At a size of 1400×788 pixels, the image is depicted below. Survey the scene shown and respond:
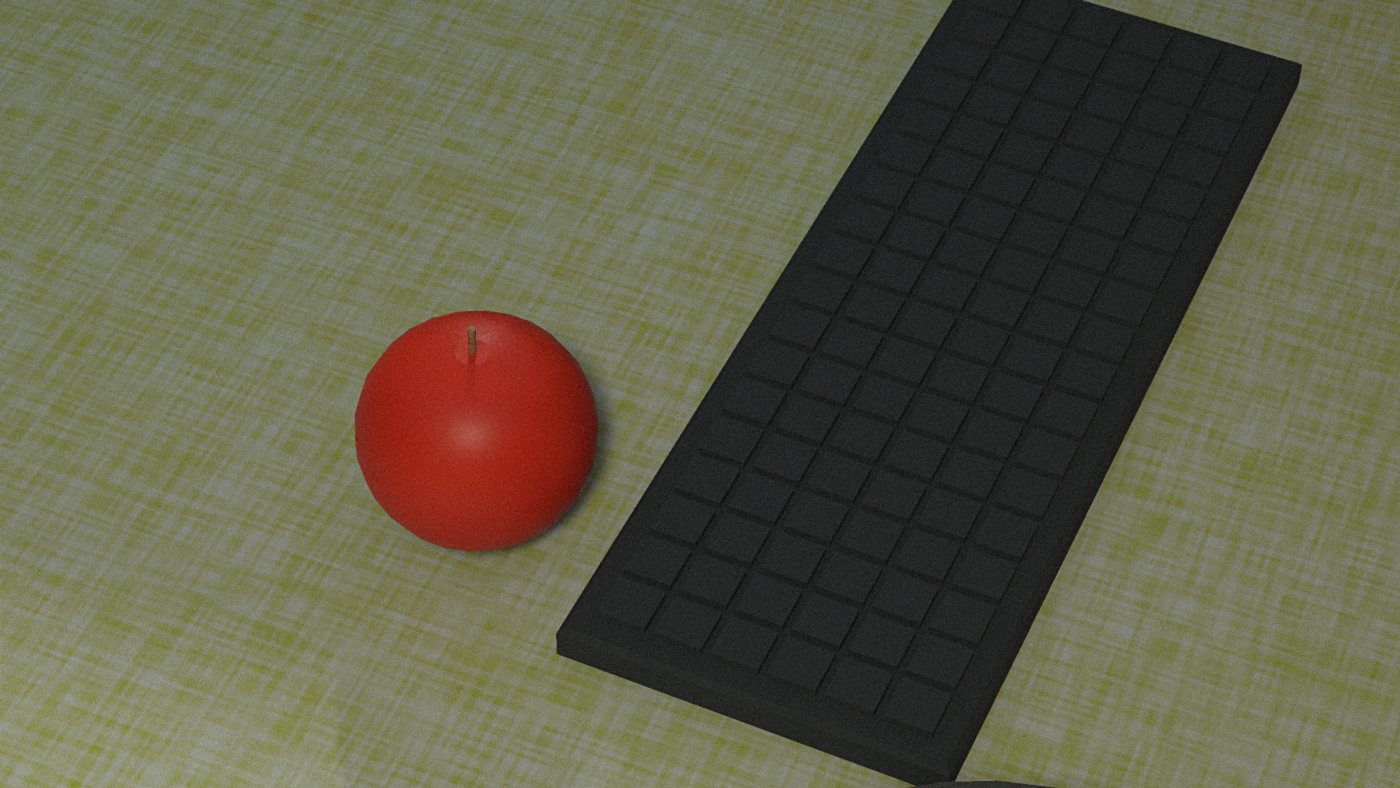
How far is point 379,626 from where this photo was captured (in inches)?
39.44

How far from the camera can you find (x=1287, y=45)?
1.202m

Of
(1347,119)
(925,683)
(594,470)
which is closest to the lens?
(925,683)

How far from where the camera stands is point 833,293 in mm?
1083

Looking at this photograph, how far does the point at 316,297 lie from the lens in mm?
1102

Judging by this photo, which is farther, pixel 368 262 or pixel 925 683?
pixel 368 262

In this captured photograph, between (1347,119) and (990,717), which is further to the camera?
(1347,119)

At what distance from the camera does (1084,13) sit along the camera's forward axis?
1187mm

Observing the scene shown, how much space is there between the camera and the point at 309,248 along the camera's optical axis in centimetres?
111.9

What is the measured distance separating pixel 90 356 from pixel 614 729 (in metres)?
0.238

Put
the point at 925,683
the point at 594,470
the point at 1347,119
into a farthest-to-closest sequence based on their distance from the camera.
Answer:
1. the point at 1347,119
2. the point at 594,470
3. the point at 925,683

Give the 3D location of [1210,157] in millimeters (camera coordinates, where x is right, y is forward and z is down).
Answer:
(181, 1133, -84)

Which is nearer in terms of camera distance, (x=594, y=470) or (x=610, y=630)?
(x=610, y=630)

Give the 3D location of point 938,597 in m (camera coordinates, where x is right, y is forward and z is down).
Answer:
(0.074, 0.995, 0.063)

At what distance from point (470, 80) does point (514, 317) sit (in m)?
0.198

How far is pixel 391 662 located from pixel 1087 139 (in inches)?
12.84

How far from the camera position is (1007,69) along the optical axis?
1164 millimetres

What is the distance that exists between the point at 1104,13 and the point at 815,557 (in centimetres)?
29.4

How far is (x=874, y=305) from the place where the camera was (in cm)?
107.9

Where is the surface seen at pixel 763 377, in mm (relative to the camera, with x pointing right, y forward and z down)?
(21, 1056, -5)

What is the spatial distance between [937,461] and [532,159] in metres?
0.212

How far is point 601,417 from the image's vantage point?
3.494 ft

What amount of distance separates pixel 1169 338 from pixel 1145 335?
12mm
